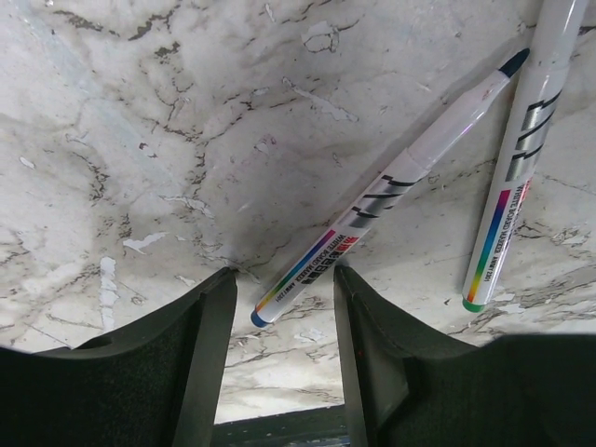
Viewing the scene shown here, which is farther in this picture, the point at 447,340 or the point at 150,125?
the point at 150,125

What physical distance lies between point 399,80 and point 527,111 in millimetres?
33

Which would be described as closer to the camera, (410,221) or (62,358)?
(62,358)

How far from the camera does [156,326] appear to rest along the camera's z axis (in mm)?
85

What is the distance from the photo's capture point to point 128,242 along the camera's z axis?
14.0 centimetres

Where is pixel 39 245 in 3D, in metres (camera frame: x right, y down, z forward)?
(-0.102, 0.007, 0.141)

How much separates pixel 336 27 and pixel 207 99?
0.039 m

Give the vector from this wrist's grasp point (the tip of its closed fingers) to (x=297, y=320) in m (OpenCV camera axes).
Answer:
(0.005, 0.025, 0.025)

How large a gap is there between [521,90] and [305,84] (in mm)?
55

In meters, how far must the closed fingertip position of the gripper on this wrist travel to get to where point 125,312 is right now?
0.083

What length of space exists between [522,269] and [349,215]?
0.079 metres

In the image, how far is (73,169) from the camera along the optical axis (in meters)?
0.117

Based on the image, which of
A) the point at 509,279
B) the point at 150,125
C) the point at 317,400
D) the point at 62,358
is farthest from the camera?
the point at 317,400

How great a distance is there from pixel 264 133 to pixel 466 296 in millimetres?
103

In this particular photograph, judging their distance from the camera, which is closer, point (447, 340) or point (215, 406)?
point (447, 340)

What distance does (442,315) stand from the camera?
0.169 meters

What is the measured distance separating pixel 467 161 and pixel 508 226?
0.027m

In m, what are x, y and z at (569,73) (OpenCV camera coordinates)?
(0.069, -0.040, 0.093)

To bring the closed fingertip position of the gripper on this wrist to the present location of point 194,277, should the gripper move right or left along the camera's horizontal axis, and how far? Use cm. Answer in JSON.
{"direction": "left", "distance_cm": 3.8}

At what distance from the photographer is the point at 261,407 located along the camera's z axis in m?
0.248

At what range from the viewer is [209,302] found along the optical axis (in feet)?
0.348

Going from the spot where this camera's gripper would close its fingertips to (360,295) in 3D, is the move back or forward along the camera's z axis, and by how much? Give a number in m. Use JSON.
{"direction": "back", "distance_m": 0.042}

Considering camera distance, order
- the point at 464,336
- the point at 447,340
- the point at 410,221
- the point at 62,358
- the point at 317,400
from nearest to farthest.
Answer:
the point at 62,358 → the point at 447,340 → the point at 410,221 → the point at 464,336 → the point at 317,400

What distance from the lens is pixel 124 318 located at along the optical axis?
0.175m

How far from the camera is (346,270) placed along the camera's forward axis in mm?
136

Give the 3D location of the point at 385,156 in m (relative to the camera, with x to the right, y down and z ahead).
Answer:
(0.026, -0.022, 0.112)

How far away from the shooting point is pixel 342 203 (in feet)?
0.409
